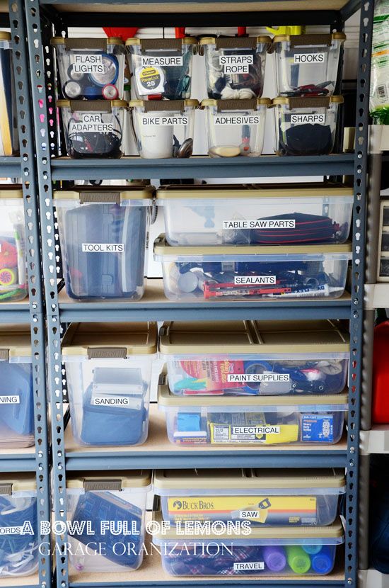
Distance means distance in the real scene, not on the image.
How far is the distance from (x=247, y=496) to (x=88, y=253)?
81 cm

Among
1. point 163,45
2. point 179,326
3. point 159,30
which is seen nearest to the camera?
point 163,45

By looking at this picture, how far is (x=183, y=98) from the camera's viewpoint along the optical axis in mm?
1521

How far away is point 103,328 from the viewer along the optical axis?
6.00 feet

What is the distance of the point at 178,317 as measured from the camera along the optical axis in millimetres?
1568

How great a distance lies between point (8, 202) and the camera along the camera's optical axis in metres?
1.56

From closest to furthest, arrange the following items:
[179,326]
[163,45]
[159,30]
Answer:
[163,45] → [179,326] → [159,30]

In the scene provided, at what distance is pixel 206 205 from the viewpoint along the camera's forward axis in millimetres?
1557

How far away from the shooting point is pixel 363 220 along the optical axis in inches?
59.8

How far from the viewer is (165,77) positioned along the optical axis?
149cm

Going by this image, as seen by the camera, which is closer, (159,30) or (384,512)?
(384,512)

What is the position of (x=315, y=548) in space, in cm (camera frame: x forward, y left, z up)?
(169, -35, -73)

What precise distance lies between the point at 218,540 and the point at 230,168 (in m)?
1.03

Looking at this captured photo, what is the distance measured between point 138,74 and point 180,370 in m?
0.79

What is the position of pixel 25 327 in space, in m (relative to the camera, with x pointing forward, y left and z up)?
(1.84, 0.53, -0.10)

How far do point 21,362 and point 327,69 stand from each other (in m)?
1.11

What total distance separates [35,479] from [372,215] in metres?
1.17

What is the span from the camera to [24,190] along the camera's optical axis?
1.51 metres

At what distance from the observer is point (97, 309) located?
61.9 inches

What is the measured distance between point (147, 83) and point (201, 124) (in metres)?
1.07

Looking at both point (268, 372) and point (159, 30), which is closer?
point (268, 372)

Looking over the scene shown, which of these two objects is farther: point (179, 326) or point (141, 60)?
point (179, 326)

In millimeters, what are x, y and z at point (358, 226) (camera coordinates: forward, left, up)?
(1523, -425, 174)
